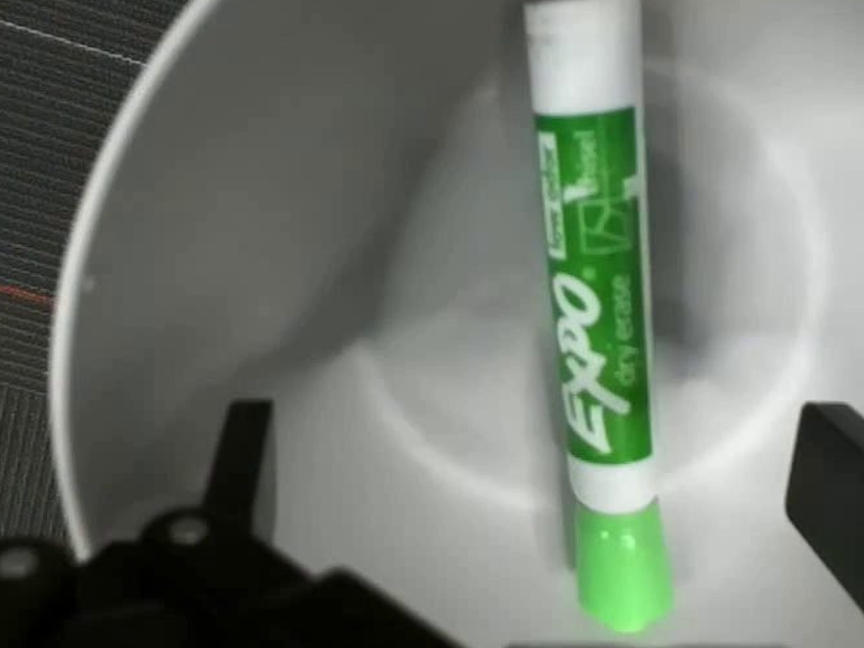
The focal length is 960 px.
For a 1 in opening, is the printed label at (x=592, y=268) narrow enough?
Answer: Yep.
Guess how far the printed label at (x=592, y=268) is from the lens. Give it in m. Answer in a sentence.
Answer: Measured from the camera, the printed label at (x=592, y=268) is 0.163 m away.
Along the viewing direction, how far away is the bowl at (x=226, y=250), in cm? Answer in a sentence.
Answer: From where the picture was taken, the bowl at (x=226, y=250) is about 15.5 cm away.
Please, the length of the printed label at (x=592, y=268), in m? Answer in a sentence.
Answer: The longest side of the printed label at (x=592, y=268) is approximately 0.063 m.
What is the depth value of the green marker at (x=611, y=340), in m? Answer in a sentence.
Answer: In camera coordinates, the green marker at (x=611, y=340) has a depth of 0.166 m.
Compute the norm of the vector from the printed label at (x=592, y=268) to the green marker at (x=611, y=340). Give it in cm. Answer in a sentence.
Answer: A string stretched from the printed label at (x=592, y=268) to the green marker at (x=611, y=340) would measure 1.3 cm.
